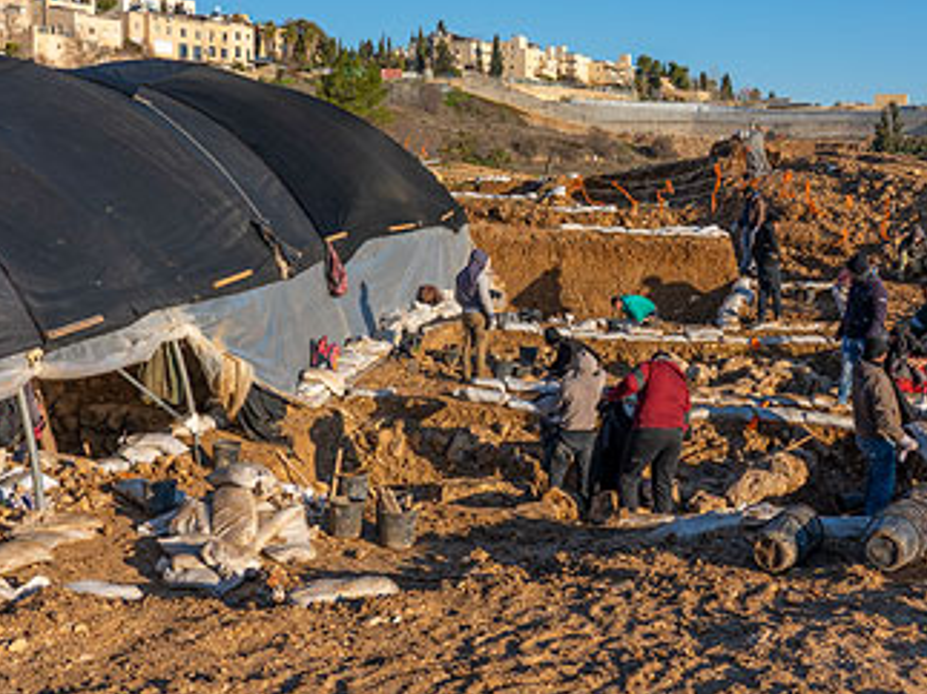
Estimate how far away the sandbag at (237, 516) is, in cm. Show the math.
Edges: (238, 484), (238, 547)
True span ≈ 39.0 cm
Span in the image = 547 - 484 = 63 px
Focal length ≈ 1050 px
Distance = focal length × true span / span in the image = 1050 × 39.0 / 63 = 650.0 cm
